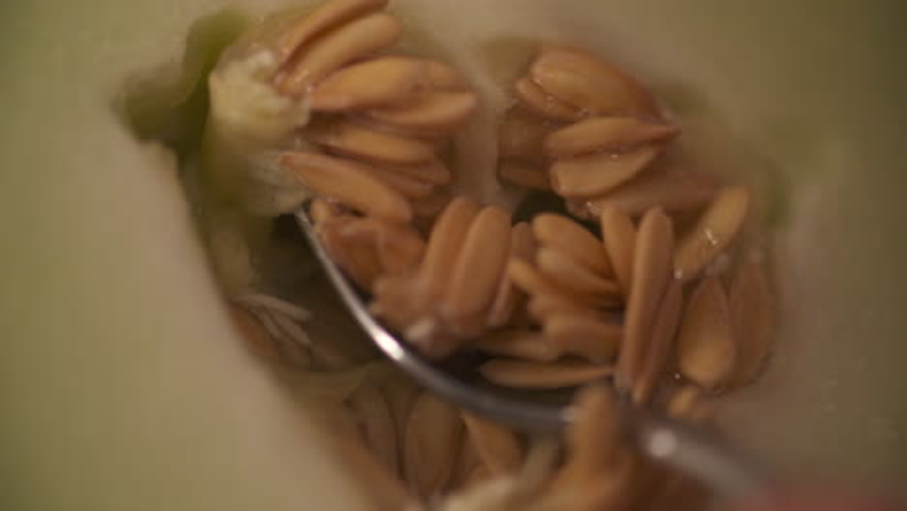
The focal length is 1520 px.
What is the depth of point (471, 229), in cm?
10.6
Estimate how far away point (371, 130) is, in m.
0.110
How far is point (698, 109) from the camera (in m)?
0.111
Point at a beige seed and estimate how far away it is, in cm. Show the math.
Location: (646, 291)
Edge pixels: (626, 388), (661, 211)
Size in the image = √((661 − 626)² + (388 − 211)²) = 180 px
Real size ≈ 1.2 cm
Distance from the camera = focal length × real size / size in the image = 1520 × 1.2 / 180 = 10.1 cm
